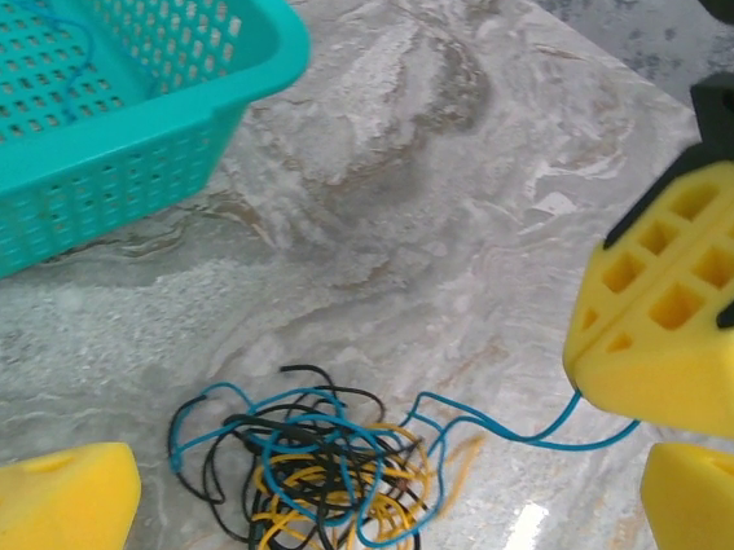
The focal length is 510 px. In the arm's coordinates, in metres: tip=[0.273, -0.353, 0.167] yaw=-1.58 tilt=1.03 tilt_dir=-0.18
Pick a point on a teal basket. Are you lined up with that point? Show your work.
Teal basket: pixel (91, 190)
Going straight down, the gripper lands at: (294, 541)
Offset right in the picture ≈ -0.099 m
Offset up in the picture ≈ 0.117 m
Picture right, in the arm's axes = (cos(yaw), sin(yaw)) = (cos(-1.58), sin(-1.58)) = (-0.009, -1.000)
Picture up, in the arm's axes = (-sin(yaw), cos(yaw)) = (1.000, -0.009)
Move = offset right × picture right + offset up × picture up = -0.099 × (-0.009, -1.000) + 0.117 × (1.000, -0.009) = (0.118, 0.098) m
Target = tip + move = (0.273, -0.353) + (0.118, 0.098) = (0.391, -0.255) m
Length of the move = √(0.118² + 0.098²) = 0.153 m
Lined up (within 0.02 m)? 0.153 ≥ 0.02, so no
